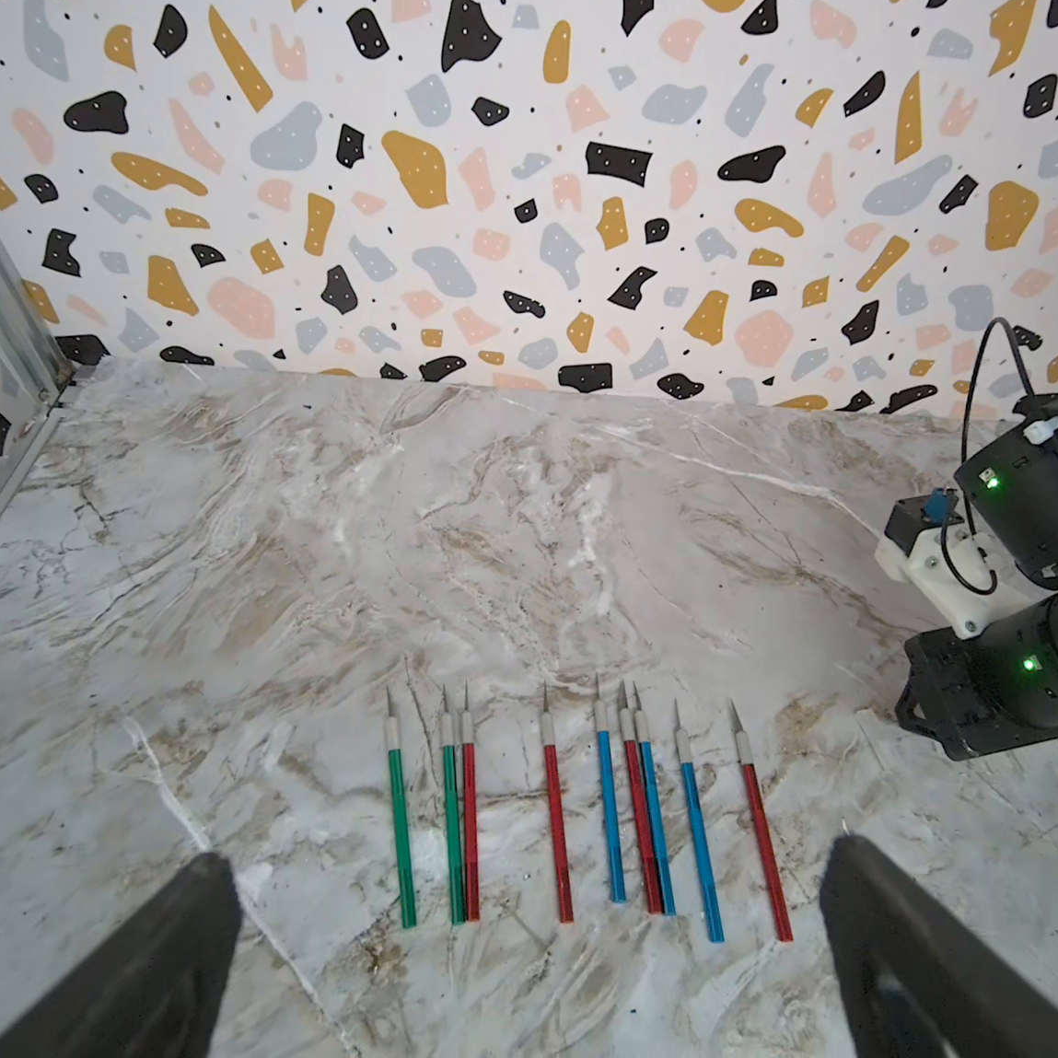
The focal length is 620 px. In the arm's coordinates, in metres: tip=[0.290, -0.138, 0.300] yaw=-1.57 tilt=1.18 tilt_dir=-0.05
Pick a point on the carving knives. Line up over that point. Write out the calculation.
Carving knives: at (610, 815)
Spot straight below the gripper: (460, 1030)
Gap right in the picture: about 0.085 m
Gap up in the picture: about 0.098 m
Picture right, in the arm's axes = (cos(yaw), sin(yaw)) = (cos(-1.57), sin(-1.57)) = (0.001, -1.000)
Picture up, in the arm's axes = (-sin(yaw), cos(yaw)) = (1.000, 0.001)
Move = gap right * picture right + gap up * picture up = 0.085 * (0.001, -1.000) + 0.098 * (1.000, 0.001) = (0.098, -0.085) m
Target = tip + move = (0.290, -0.138) + (0.098, -0.085) = (0.388, -0.223) m
Length of the move = sqrt(0.098^2 + (-0.085)^2) = 0.130 m
Already lined up (within 0.02 m)? 0.130 >= 0.02, so no
